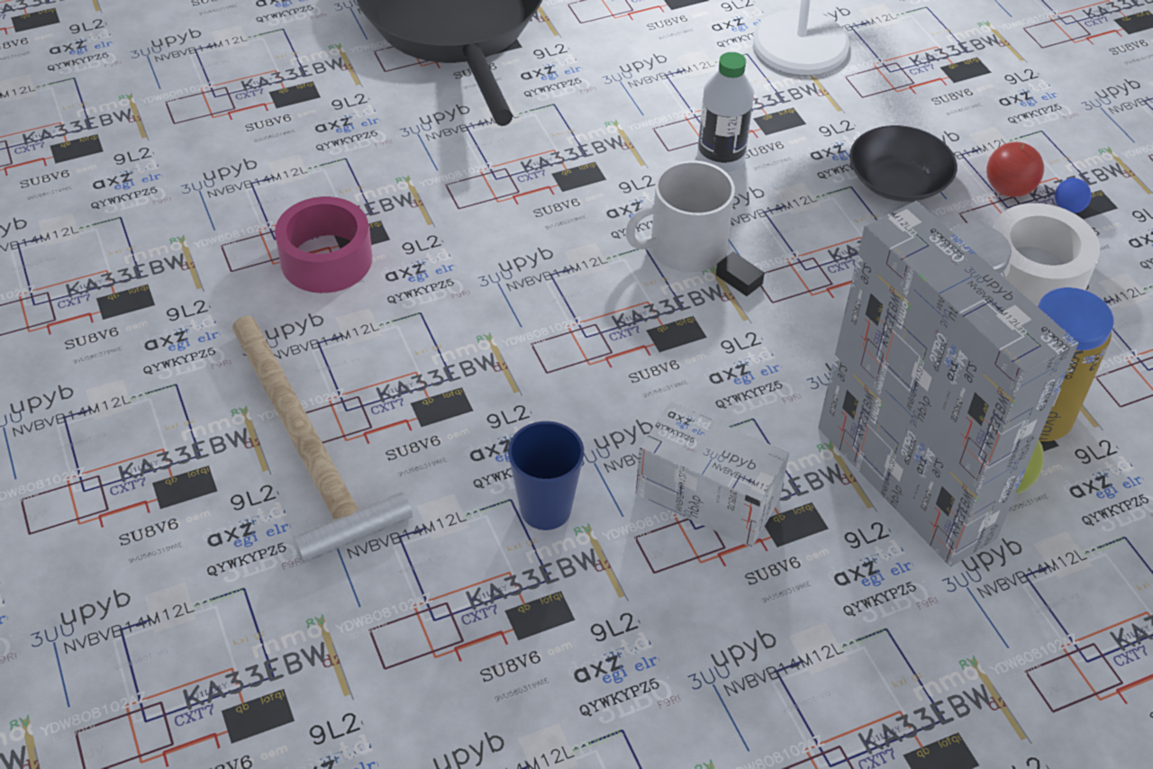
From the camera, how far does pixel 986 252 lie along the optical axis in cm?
147.7

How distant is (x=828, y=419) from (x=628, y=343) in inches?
9.02

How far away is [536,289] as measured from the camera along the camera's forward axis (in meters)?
1.633

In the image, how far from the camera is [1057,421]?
148.1cm

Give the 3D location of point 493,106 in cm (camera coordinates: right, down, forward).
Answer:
(-9.5, -31.6, 171.9)

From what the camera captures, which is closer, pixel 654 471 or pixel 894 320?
pixel 894 320

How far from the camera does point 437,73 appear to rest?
1.863 m

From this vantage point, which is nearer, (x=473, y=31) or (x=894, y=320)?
(x=894, y=320)

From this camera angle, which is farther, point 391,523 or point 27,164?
point 27,164

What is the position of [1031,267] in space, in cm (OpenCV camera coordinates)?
(48.2, -12.4, 160.0)

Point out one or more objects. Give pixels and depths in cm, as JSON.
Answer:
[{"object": "block", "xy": [739, 274], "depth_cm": 162.8}]

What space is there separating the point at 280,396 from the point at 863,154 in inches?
28.91

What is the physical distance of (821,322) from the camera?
5.280 ft

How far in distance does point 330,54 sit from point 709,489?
2.711 ft

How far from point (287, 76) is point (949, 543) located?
98.6 cm

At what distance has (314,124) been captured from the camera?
1.798 metres

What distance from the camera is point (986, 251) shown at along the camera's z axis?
1.477 meters

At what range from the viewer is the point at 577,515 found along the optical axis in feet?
4.738
